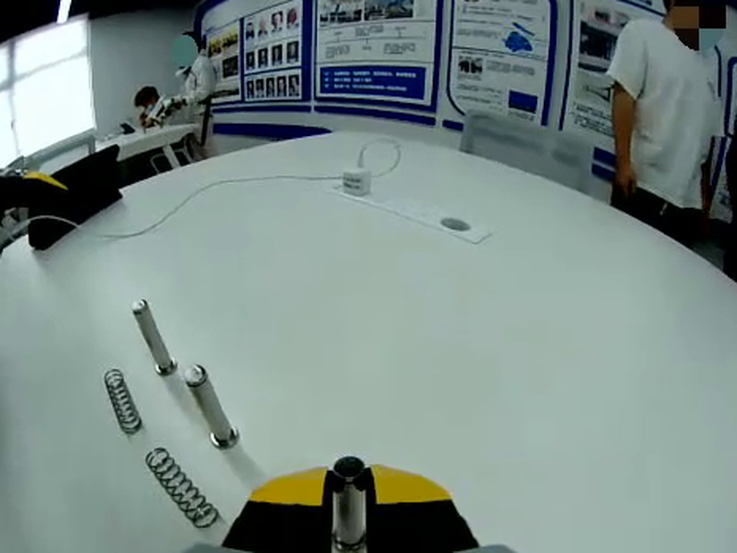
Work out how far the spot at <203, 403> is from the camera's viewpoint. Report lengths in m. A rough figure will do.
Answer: 0.14 metres, roughly.
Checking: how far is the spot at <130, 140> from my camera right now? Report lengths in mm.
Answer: 1680 millimetres, roughly.
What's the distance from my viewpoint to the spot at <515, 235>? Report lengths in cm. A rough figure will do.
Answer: Close to 44 centimetres.
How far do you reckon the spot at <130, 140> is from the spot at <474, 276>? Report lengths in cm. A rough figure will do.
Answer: Around 234 centimetres.
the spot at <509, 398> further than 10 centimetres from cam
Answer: yes
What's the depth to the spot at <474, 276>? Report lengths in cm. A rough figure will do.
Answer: Approximately 33 centimetres.
